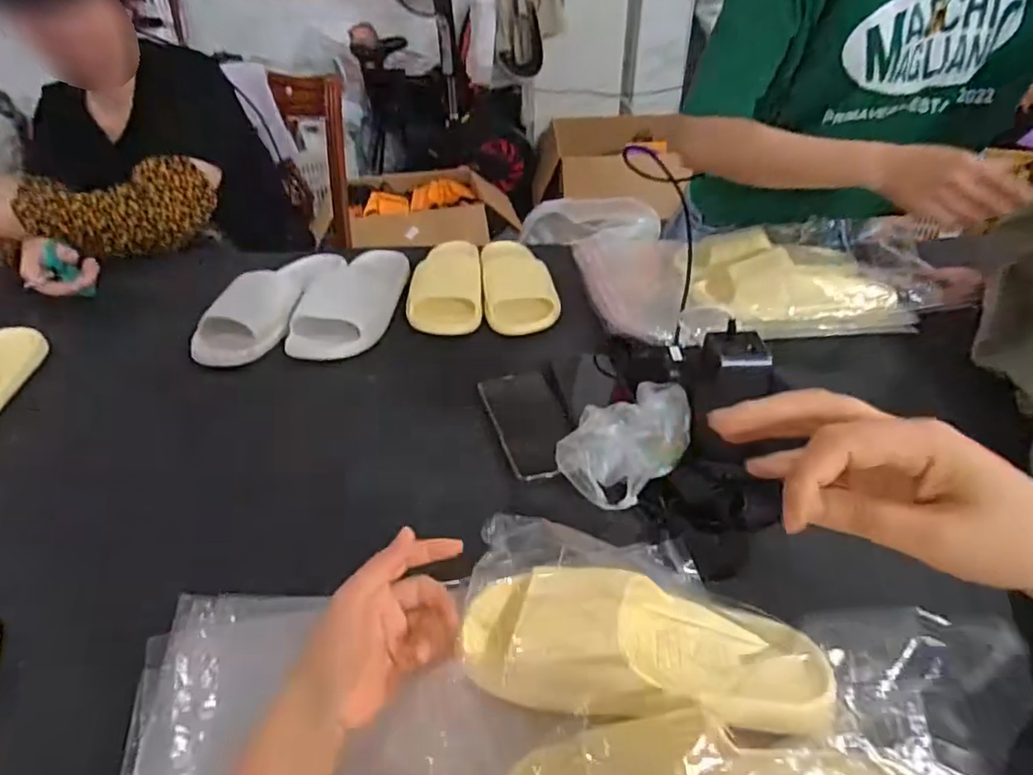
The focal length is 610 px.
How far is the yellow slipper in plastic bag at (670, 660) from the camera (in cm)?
37.8
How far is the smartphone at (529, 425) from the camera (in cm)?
63.6
